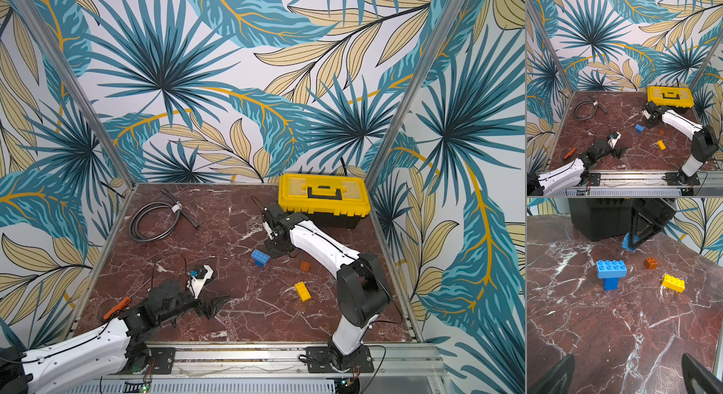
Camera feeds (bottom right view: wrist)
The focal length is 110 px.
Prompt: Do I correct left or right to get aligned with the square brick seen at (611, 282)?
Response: I'd say left.

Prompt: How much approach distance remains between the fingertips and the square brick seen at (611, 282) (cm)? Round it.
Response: 19 centimetres along the approach axis.

